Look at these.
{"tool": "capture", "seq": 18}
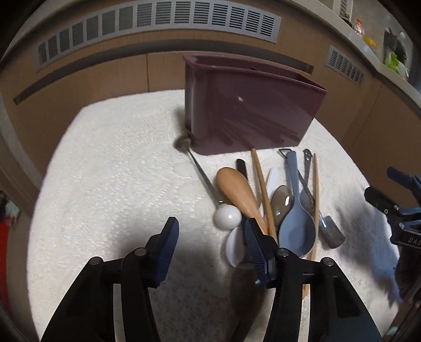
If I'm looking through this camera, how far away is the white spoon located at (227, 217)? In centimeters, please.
13.0 cm, roughly.
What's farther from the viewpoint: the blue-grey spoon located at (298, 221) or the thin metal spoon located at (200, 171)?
It would be the thin metal spoon.
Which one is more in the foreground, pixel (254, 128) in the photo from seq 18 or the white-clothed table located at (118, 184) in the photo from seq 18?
The white-clothed table located at (118, 184) in the photo from seq 18 is nearer the lens.
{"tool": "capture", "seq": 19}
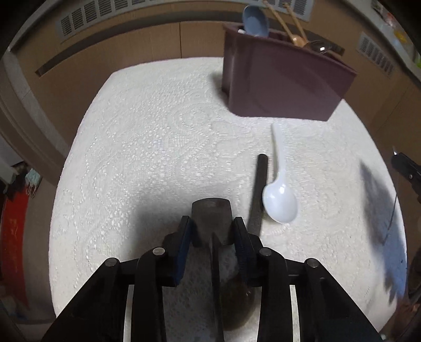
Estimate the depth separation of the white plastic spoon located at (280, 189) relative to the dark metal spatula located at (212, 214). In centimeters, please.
Estimated 3.1 cm.
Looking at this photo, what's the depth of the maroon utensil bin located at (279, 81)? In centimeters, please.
I'd estimate 14.5 cm.
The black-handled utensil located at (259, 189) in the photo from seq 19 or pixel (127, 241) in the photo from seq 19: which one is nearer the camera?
Pretty sure it's pixel (127, 241) in the photo from seq 19.
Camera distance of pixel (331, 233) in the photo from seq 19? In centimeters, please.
Roughly 12.6 cm from the viewpoint.
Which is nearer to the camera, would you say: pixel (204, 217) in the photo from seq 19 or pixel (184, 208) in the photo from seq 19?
Pixel (204, 217) in the photo from seq 19 sits closer.
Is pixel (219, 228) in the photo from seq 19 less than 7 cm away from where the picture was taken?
no
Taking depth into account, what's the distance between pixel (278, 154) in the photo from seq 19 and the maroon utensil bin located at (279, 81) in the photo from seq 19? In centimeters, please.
approx 8.4 cm
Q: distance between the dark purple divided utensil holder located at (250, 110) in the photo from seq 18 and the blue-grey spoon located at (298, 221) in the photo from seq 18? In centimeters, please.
Estimated: 12.2 cm.
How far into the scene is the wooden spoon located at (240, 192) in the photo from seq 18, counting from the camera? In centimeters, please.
I'd estimate 14.2 cm.
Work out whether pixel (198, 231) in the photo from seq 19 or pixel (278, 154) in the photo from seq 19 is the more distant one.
Probably pixel (278, 154) in the photo from seq 19.
